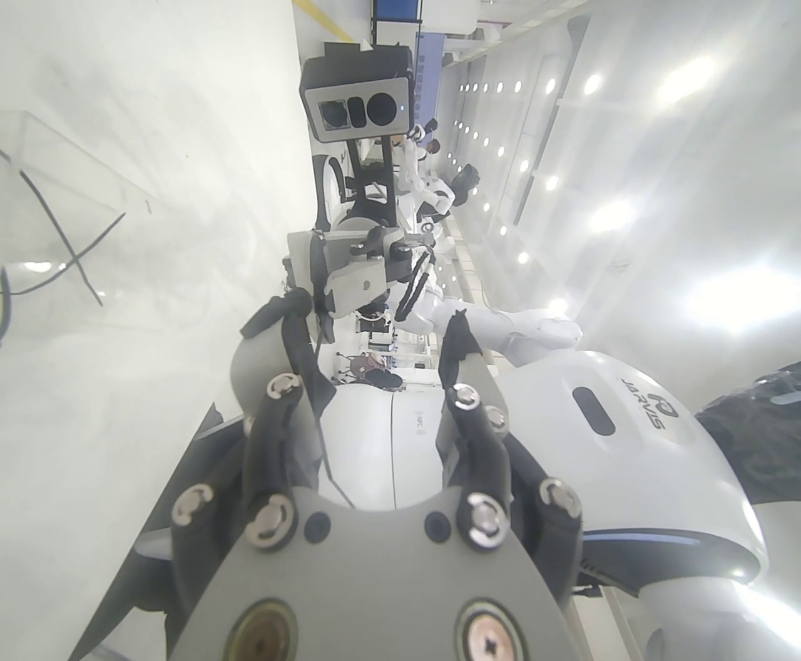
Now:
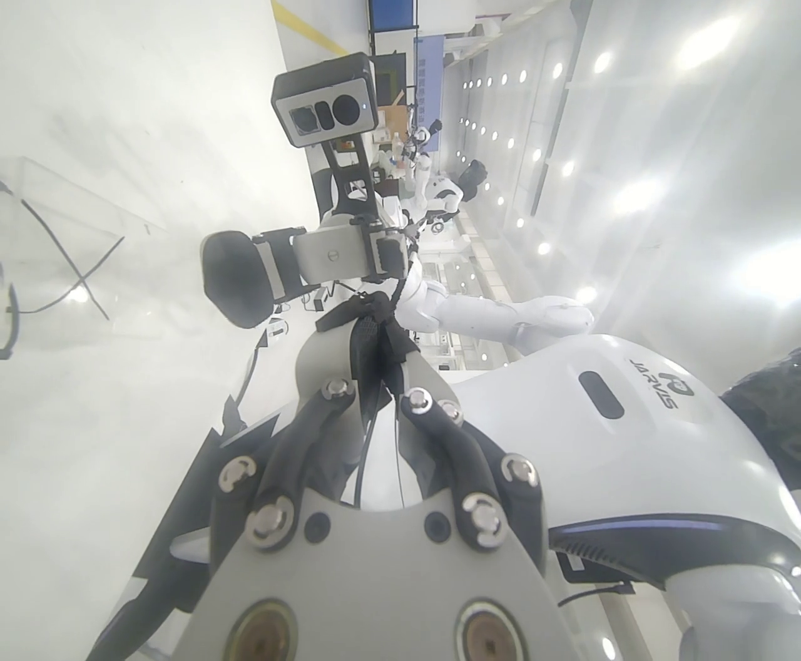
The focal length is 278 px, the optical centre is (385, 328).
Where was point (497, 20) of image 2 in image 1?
[498, 27]
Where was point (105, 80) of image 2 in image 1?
[112, 33]
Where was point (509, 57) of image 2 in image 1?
[506, 65]
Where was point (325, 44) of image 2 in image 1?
[327, 25]
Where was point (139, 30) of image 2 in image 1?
out of view
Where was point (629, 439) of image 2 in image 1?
[619, 455]
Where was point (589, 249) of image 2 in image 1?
[566, 262]
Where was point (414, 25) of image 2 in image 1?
[417, 19]
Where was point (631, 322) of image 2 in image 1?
[598, 335]
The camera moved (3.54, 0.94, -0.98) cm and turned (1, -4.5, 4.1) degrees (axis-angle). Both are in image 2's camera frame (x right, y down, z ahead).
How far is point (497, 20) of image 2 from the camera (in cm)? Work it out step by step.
In image 1: (498, 27)
Lens distortion: small
Corrected for the turn = (498, 27) rotated by (-1, 4.5, -4.1) degrees = (500, 20)
Shift in x = 500 - 497 = 3 px, too small to triangulate
Estimated depth: about 503.0 cm
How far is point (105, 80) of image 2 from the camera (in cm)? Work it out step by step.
In image 1: (112, 33)
Lens distortion: small
Corrected for the turn = (112, 33) rotated by (-1, 4.5, -4.1) degrees = (138, 81)
Shift in x = 138 - 105 = 33 px
Pixels from centre = 138 - 385 = -247 px
Depth = (focal length * move right - pixels from centre * move ahead) / shift = (278 * 3.54 - (-247) * (-0.98)) / 33 = (984.12 - 242.06) / 33 = 742.06 / 33 = 22.5 cm
